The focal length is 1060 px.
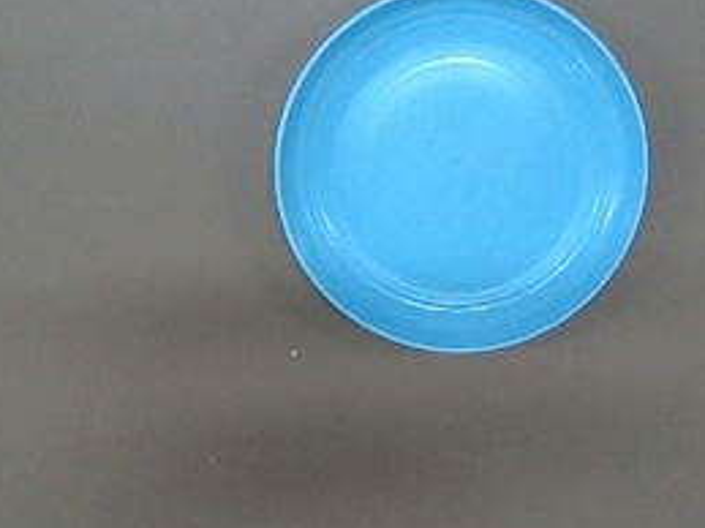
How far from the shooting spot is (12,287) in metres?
0.599

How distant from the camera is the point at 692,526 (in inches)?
24.36

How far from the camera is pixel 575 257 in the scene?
0.576m

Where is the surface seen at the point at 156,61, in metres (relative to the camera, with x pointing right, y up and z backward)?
(-0.106, 0.110, -0.572)

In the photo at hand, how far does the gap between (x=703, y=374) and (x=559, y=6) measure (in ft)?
0.735

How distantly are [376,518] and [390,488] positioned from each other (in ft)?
0.067

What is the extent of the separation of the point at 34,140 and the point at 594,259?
31.3 centimetres

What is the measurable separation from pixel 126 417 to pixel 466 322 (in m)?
0.204

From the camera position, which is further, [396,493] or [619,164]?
[396,493]

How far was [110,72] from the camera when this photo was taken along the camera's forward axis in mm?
573

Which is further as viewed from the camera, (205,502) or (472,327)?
(205,502)

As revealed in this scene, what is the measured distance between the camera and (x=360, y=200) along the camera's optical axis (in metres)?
0.579

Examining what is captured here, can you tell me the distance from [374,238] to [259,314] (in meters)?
0.079

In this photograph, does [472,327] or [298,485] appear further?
[298,485]

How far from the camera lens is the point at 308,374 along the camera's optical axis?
1.987 feet

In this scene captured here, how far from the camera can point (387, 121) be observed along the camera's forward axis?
0.571 metres

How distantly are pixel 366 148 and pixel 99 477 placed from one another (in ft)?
0.812

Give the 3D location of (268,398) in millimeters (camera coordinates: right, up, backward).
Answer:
(-48, -77, -609)

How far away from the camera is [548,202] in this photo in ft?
1.891

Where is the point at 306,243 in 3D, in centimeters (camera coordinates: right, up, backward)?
(-2.4, 1.1, -56.6)

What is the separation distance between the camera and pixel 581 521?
0.620 metres
